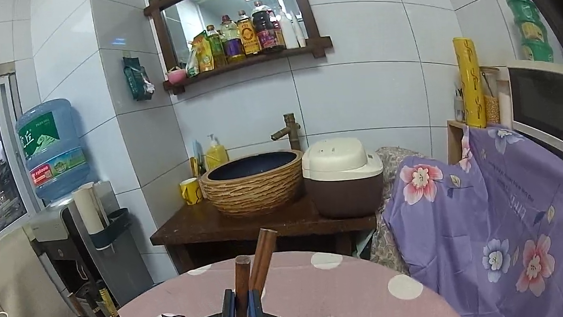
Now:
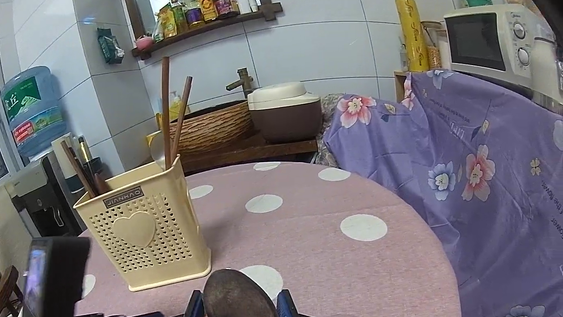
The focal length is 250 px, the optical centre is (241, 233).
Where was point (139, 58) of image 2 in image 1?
[171, 92]
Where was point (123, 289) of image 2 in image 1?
out of view
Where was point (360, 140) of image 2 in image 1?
[424, 220]
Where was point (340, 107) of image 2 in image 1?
[404, 176]
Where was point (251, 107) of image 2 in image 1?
[306, 174]
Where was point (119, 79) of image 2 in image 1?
[149, 117]
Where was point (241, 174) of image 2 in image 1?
[297, 271]
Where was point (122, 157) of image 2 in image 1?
[152, 210]
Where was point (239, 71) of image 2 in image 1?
[285, 117]
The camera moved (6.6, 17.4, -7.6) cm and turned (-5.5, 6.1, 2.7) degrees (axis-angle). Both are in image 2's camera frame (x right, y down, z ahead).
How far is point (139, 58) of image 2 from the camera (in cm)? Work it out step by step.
In image 1: (171, 92)
Lens distortion: too large to triangulate
Estimated depth ~ 100.9 cm
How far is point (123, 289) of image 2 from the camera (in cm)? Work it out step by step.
In image 1: out of view, so can't triangulate
Estimated depth ~ 35.0 cm
